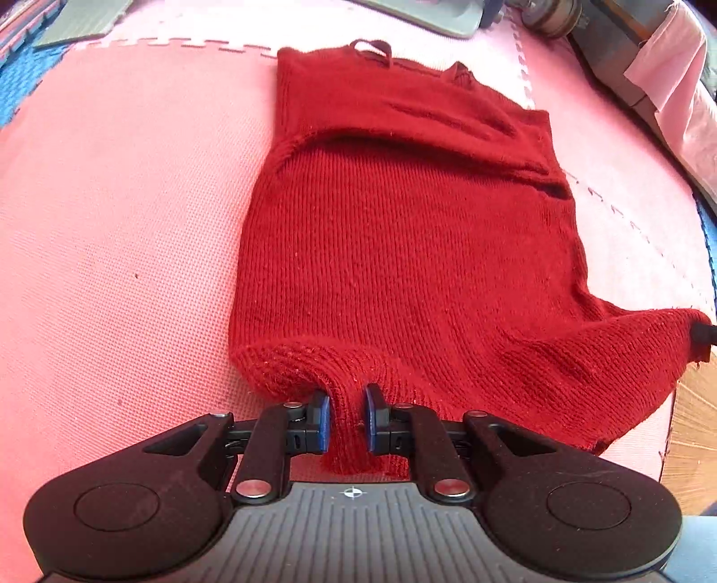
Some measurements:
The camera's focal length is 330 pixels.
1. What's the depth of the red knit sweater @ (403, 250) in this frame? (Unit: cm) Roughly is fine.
38 cm
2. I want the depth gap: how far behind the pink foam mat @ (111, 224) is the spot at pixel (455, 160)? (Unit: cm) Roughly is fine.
10 cm
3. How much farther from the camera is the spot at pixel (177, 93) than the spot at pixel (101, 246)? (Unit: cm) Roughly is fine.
6 cm
